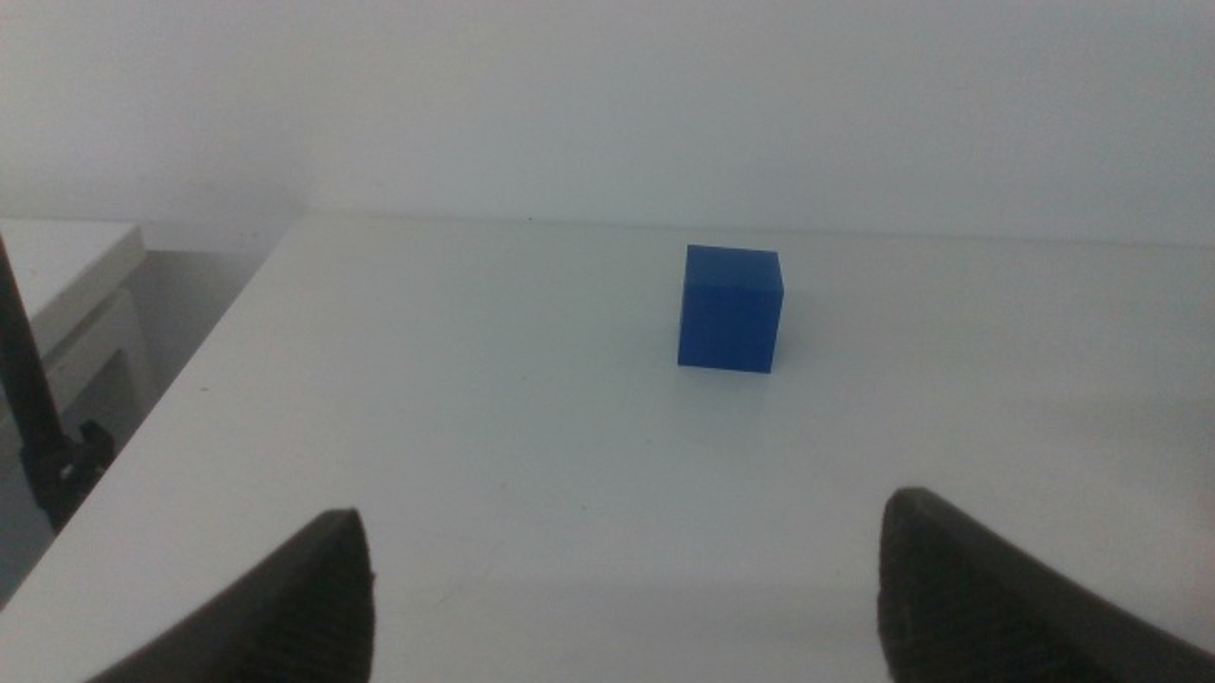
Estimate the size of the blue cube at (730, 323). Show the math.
True size: about 6.7 cm
Edges: (726, 369), (737, 248)
Size in pixels = sqrt((737 - 726)^2 + (369 - 248)^2) = 121 px
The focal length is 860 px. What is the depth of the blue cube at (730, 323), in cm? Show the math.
Distance = focal length * true size / size in pixels = 860 * 6.7 / 121 = 47.6 cm
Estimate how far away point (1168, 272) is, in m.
0.600
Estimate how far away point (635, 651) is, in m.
0.306
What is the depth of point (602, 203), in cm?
63.4
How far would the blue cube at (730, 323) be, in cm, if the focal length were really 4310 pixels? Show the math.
Distance = focal length * true size / size in pixels = 4310 * 6.7 / 121 = 238.7 cm
